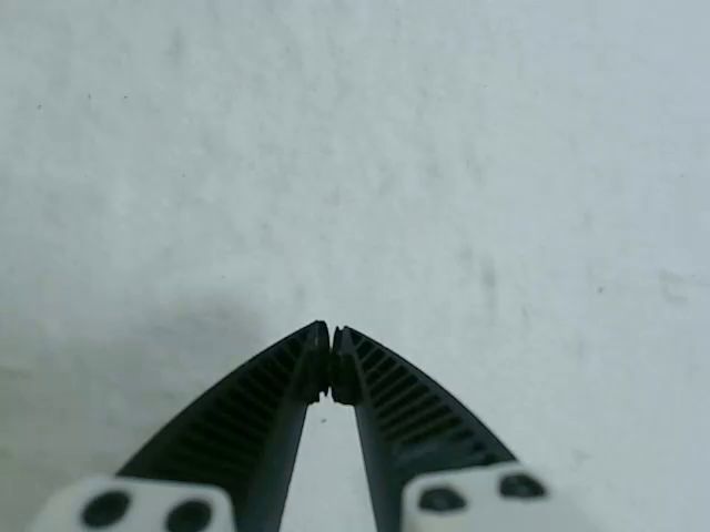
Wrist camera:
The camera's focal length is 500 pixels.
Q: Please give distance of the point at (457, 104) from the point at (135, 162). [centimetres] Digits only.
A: 12.4
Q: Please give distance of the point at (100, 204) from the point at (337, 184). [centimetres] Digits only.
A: 7.8
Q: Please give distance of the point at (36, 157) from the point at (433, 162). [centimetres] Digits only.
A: 13.6
